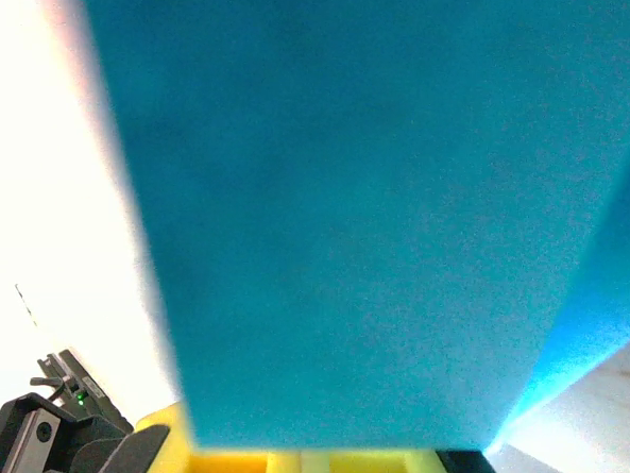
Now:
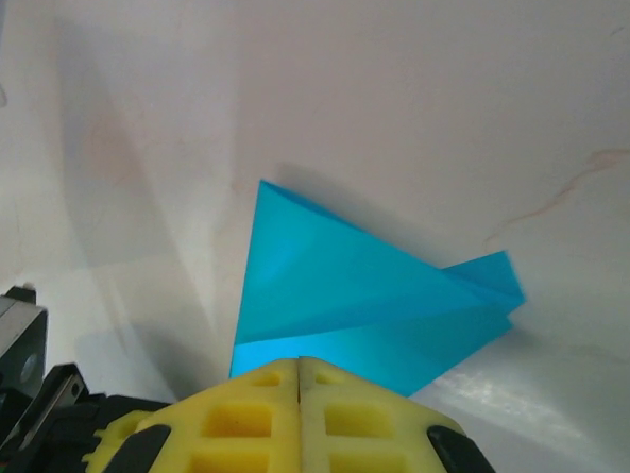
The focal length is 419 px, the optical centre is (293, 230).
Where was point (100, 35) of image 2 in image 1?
out of view
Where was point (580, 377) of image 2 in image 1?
out of view
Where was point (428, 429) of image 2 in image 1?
on the gripper
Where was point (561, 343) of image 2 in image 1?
out of view
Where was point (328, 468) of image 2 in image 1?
on the gripper
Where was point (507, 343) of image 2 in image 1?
out of view
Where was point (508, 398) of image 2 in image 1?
out of view
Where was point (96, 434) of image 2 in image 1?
out of view
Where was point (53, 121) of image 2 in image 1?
out of view
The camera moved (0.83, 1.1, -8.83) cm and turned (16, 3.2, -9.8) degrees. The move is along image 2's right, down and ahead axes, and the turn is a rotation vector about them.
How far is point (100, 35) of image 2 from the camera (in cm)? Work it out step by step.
In image 1: out of view, so can't triangulate
Depth ≈ 24.4 cm
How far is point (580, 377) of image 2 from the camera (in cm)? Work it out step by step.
In image 1: out of view, so can't triangulate
Depth ≈ 8.9 cm
